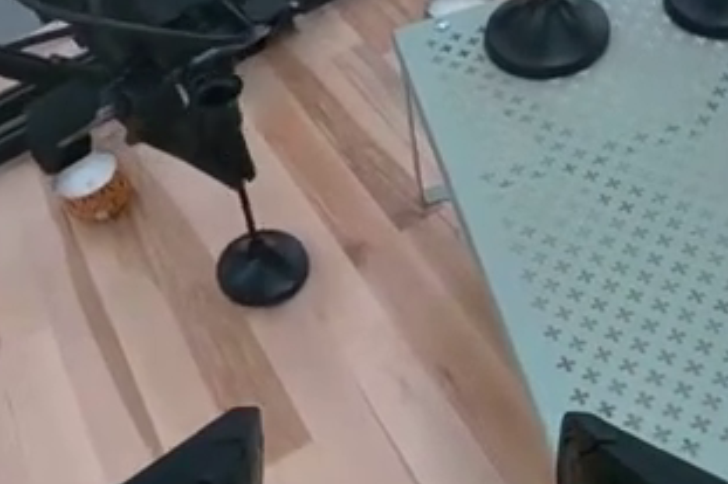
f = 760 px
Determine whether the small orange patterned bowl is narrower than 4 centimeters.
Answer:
no
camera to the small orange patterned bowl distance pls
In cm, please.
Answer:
about 61.3 centimeters
